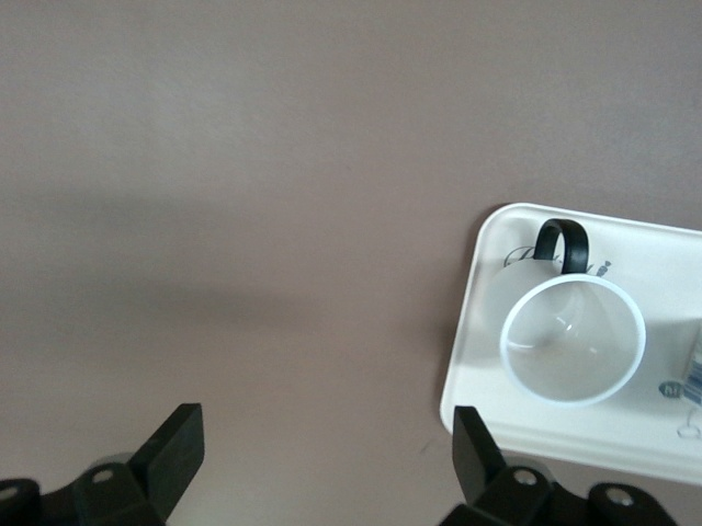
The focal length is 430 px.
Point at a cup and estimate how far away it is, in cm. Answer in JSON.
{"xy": [573, 342], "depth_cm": 35.7}
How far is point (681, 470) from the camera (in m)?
0.387
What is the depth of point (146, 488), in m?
0.113
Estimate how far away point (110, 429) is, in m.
0.427
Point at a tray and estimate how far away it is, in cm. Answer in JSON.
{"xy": [470, 329], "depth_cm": 36.9}
